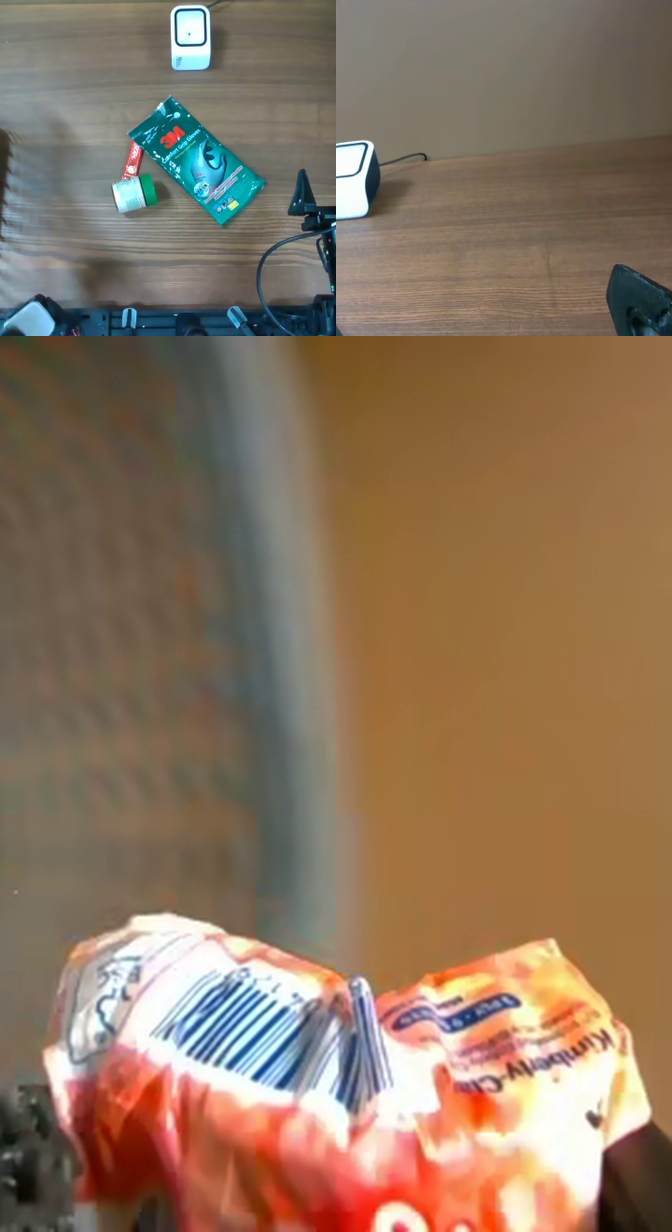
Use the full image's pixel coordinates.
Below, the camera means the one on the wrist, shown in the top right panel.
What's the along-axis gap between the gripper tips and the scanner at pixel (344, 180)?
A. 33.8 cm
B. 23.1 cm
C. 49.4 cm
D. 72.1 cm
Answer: A. 33.8 cm
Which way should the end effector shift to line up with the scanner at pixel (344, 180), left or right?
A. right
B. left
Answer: B. left
